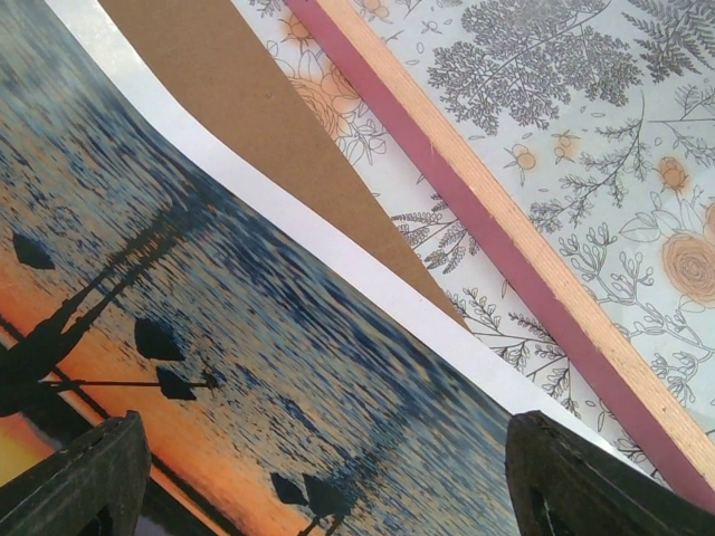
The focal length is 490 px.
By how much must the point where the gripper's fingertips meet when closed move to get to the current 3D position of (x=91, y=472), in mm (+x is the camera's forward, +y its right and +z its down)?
(-25, -34, -3)

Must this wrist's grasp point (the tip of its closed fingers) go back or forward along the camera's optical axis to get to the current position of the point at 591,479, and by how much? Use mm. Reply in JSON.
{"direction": "back", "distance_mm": 27}

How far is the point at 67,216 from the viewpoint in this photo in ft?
0.597

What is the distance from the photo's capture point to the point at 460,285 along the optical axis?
8.88 inches

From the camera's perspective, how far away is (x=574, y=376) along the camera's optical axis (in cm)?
22.6

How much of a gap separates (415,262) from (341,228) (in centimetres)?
3.6

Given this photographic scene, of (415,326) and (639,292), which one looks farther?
(639,292)

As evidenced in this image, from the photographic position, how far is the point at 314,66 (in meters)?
0.244

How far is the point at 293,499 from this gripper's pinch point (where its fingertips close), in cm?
9.2

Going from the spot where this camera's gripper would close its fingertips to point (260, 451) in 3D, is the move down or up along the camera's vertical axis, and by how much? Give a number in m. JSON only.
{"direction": "down", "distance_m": 0.033}

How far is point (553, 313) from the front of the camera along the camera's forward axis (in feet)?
0.723

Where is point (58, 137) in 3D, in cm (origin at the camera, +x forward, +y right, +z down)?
(18.4, -12.0, -5.2)

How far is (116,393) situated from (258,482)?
0.060 meters

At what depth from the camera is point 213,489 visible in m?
0.165

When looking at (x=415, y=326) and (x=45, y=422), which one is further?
(x=415, y=326)

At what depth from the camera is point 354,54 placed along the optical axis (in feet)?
0.764

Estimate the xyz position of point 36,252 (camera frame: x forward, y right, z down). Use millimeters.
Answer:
(174, -123, -6)

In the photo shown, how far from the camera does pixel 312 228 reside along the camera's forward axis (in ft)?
0.674

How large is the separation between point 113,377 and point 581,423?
188mm

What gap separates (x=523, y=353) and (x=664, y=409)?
0.058m

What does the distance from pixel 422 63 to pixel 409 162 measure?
65 mm

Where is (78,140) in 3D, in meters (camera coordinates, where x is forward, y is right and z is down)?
(0.187, -0.114, -0.052)

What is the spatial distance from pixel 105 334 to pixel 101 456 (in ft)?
0.367

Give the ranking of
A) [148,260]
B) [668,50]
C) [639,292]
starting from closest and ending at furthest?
1. [148,260]
2. [639,292]
3. [668,50]

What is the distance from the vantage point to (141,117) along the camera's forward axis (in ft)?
0.653

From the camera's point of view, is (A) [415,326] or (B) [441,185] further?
(B) [441,185]

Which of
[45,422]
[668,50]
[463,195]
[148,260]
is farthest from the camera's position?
[668,50]
